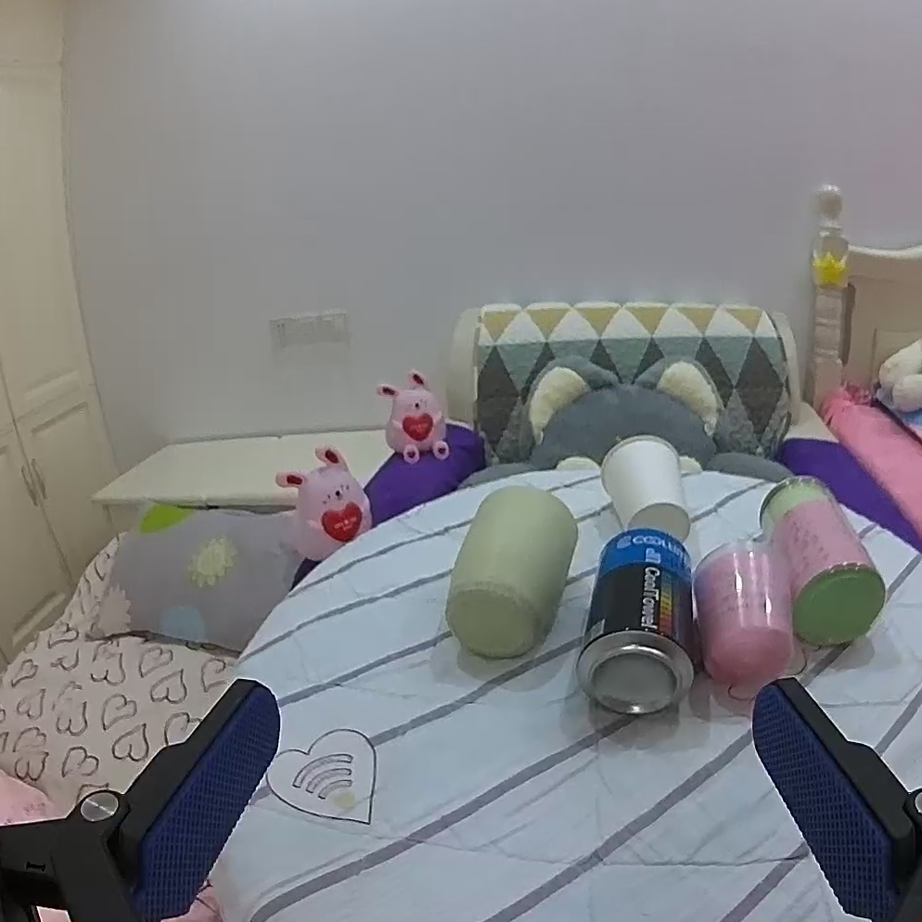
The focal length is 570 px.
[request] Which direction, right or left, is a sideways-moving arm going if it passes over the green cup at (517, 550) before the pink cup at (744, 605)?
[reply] Right
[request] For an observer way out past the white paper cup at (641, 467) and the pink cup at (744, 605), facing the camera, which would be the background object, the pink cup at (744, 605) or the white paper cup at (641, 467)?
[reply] The pink cup
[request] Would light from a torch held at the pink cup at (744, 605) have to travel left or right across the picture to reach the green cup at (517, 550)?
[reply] Left
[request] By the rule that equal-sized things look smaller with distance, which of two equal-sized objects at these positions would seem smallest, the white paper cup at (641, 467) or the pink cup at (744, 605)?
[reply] The white paper cup
